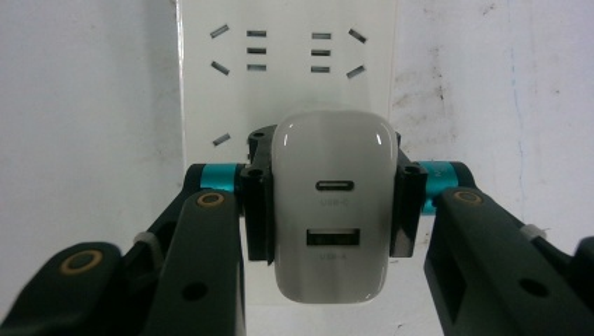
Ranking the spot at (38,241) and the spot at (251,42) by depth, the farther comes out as the spot at (38,241).
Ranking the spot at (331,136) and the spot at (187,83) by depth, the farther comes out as the spot at (187,83).
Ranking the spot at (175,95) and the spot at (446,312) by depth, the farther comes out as the spot at (175,95).
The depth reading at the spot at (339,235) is 0.088 metres.
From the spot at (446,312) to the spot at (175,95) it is 0.141 metres.
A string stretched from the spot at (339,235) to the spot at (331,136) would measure 0.029 metres.
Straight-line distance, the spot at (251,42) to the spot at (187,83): 0.030 metres.
